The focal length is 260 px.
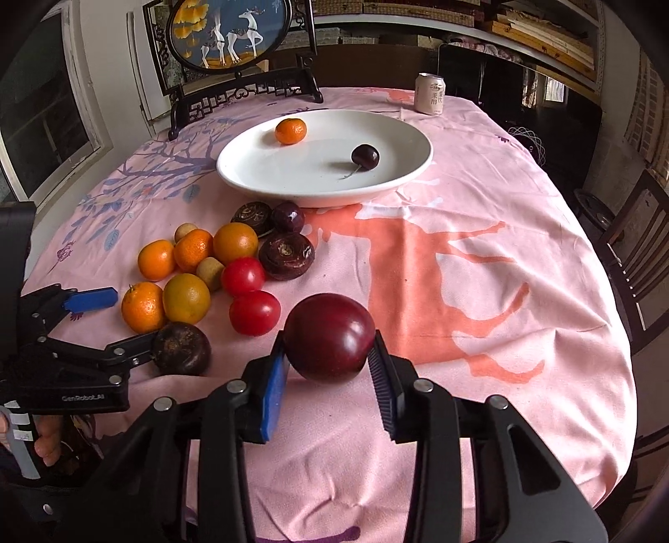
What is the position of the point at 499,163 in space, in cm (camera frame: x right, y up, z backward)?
(24.1, 15.6, -28.6)

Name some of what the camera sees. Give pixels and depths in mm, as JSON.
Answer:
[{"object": "white oval dish", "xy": [259, 176], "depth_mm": 279}, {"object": "stem", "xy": [356, 170], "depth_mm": 272}, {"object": "table", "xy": [481, 259], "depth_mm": 186}]

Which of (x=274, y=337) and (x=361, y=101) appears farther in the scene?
(x=361, y=101)

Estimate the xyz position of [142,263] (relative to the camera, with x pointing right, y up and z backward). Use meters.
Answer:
(-0.162, 0.008, -0.178)

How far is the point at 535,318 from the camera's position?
0.477 ft

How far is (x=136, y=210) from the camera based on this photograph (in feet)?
0.917

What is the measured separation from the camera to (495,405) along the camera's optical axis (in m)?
0.063

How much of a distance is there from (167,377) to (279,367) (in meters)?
0.084

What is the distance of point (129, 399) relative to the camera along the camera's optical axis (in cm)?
10.7

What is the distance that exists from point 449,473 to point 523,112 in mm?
2688

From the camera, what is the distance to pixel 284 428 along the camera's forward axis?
113mm

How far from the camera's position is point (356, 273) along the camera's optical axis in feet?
0.624

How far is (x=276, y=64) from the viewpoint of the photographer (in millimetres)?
995

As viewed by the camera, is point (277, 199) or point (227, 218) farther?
point (227, 218)

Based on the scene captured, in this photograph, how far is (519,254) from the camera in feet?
0.609

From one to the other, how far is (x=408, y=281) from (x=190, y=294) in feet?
0.502

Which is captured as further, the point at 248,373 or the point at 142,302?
the point at 142,302

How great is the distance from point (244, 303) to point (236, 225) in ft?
0.234
